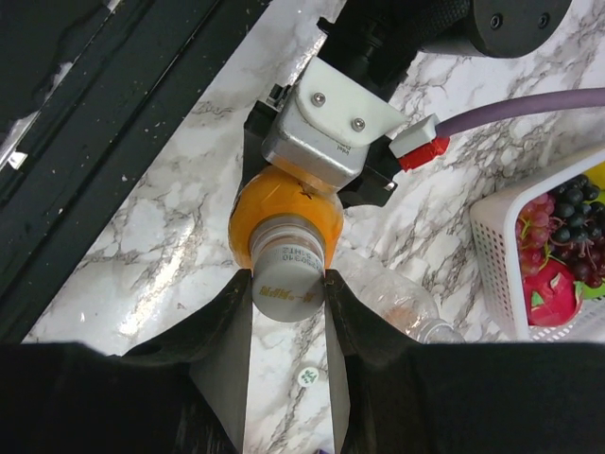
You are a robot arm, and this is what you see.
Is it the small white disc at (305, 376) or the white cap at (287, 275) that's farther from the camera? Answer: The small white disc
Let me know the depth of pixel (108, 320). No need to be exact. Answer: 15 in
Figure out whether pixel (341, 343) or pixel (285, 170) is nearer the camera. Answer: Pixel (341, 343)
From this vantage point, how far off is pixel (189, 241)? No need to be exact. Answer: 16 in
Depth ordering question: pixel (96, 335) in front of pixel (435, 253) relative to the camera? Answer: Yes
